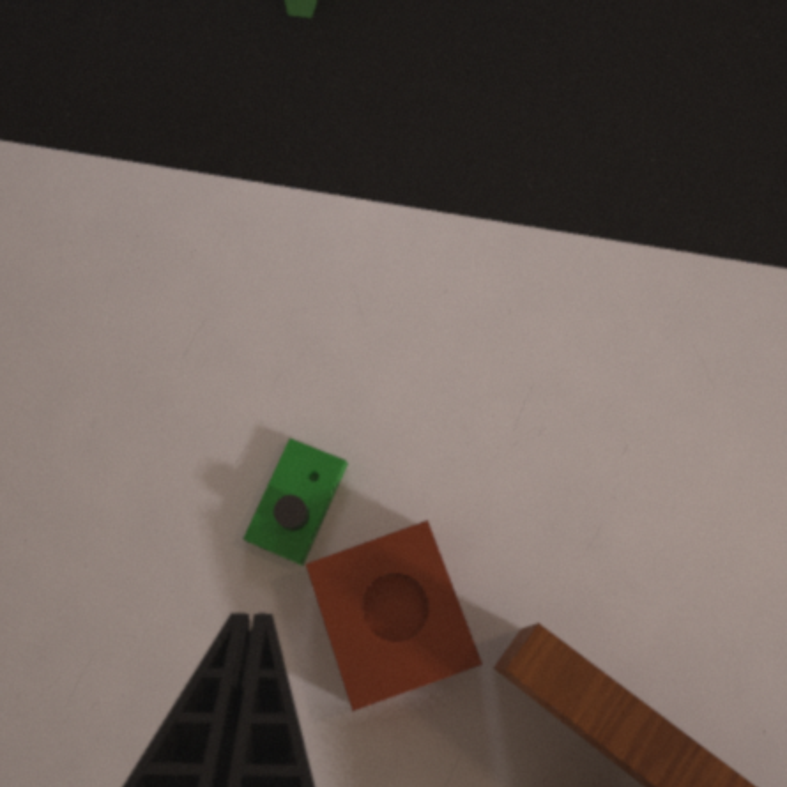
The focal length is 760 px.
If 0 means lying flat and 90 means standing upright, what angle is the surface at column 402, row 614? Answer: about 0 degrees
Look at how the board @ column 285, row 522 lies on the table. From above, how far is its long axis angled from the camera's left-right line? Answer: about 68 degrees
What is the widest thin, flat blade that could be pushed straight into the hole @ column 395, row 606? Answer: about 42 mm
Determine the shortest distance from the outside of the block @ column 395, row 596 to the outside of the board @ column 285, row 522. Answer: about 8 mm
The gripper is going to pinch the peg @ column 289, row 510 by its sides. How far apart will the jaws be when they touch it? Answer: about 23 mm
